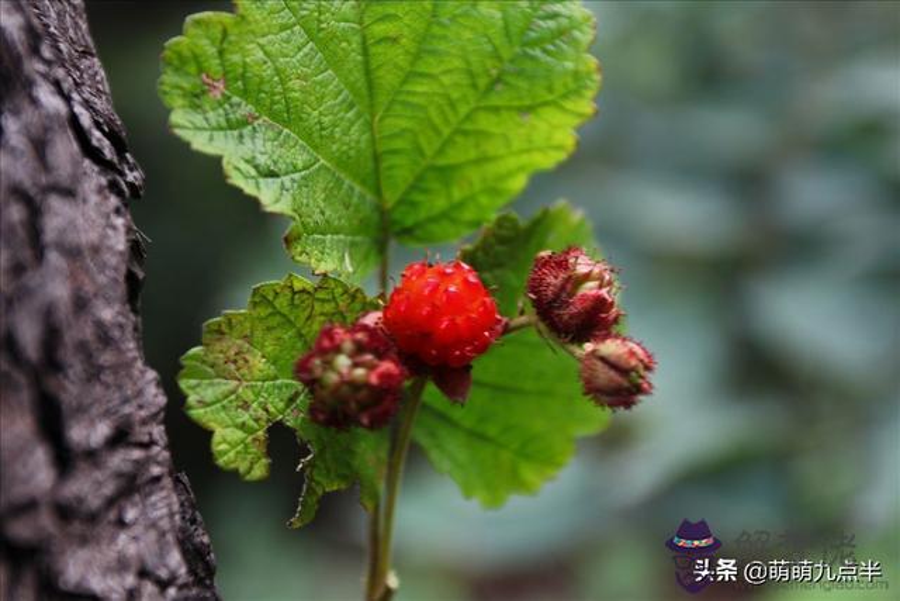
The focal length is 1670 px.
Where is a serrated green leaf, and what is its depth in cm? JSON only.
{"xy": [512, 380], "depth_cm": 22.0}
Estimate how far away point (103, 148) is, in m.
0.178
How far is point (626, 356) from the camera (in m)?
0.185
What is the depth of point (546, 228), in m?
0.214
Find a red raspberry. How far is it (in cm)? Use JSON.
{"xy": [442, 314], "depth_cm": 18.3}
